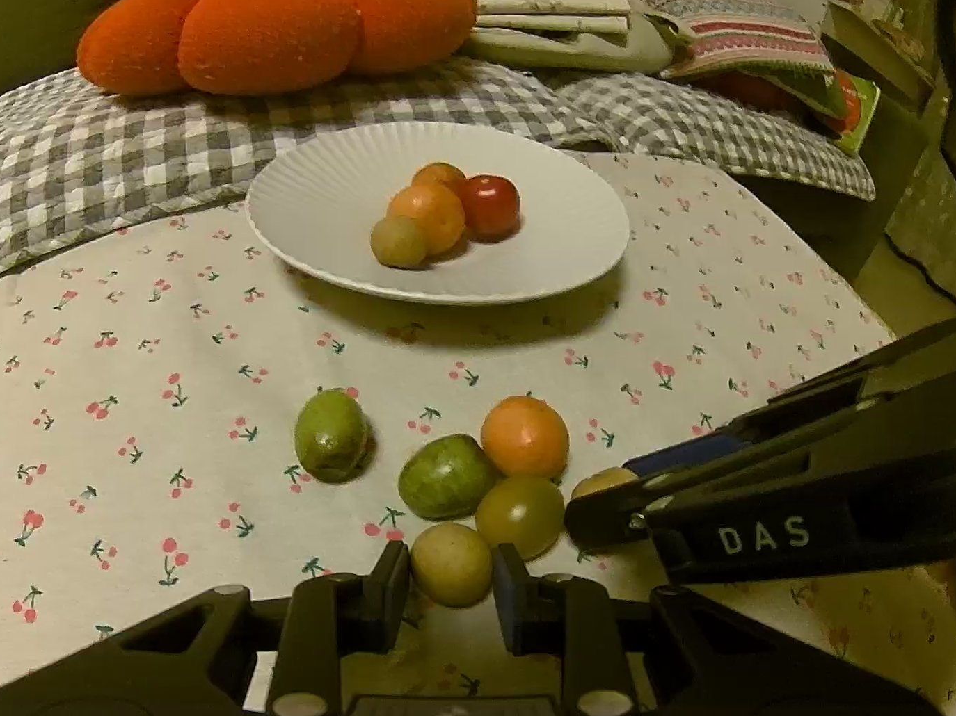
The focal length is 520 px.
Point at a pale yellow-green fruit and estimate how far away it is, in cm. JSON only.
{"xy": [452, 564], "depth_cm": 14.6}
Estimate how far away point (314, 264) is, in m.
0.216
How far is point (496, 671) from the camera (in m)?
0.154
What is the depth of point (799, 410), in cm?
14.7
